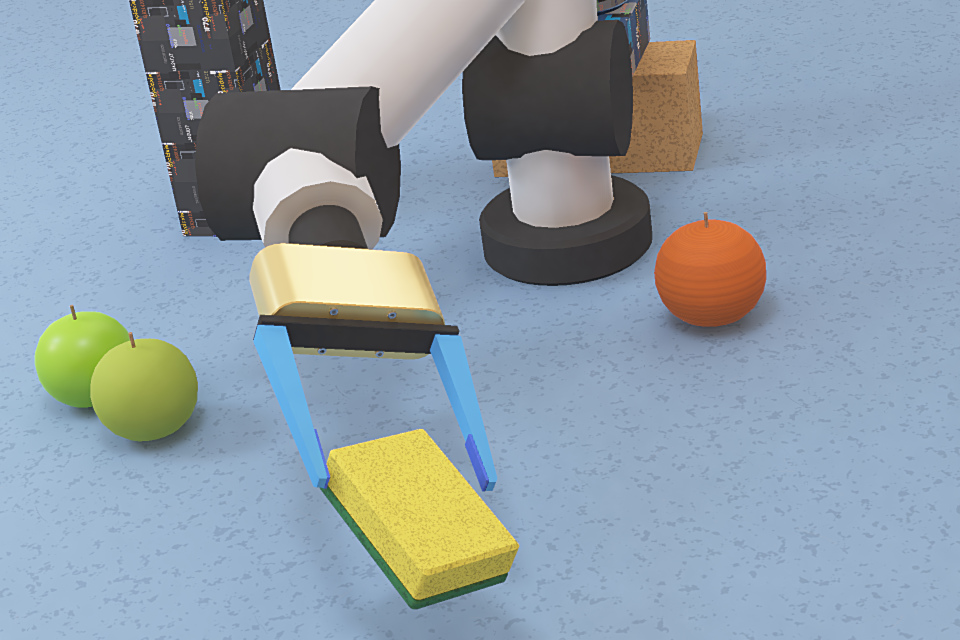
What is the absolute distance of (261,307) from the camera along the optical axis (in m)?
0.998

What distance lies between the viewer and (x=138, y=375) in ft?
3.651

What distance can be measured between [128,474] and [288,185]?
0.213m

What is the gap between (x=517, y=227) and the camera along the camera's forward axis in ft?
4.185

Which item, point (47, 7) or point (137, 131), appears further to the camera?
point (47, 7)

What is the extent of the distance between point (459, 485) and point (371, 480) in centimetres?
4.6

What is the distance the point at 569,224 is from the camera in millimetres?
1266

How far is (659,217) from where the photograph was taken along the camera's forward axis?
1.341 metres

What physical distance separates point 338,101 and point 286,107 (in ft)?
0.108

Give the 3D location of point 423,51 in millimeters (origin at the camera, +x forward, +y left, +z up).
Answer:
(1131, 36, 169)

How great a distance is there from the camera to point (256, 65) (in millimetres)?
1370

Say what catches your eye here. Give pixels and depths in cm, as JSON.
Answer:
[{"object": "sponge", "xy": [418, 518], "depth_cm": 87.6}]

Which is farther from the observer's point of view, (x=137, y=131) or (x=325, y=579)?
(x=137, y=131)

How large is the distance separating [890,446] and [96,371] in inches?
19.22

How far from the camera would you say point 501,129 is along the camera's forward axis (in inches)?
48.38

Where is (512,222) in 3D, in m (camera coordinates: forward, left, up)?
(1.284, -0.023, 0.070)

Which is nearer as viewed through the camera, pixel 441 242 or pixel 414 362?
pixel 414 362

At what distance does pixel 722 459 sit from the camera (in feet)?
3.426
